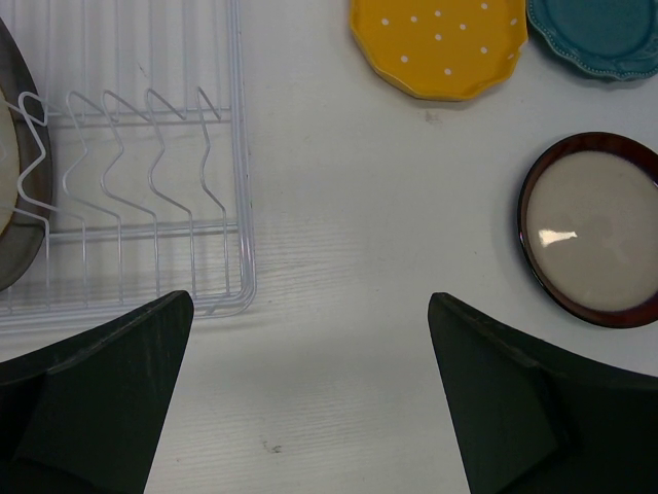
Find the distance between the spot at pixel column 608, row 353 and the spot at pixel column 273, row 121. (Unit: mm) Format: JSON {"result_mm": 411}
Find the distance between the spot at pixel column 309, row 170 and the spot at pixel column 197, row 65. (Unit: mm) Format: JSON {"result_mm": 155}
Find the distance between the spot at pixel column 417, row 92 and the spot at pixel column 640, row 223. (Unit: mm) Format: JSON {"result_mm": 280}
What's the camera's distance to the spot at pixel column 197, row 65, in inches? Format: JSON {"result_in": 15.7}
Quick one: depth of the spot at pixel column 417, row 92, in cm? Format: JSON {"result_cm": 40.3}
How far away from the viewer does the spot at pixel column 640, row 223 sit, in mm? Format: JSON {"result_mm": 428}
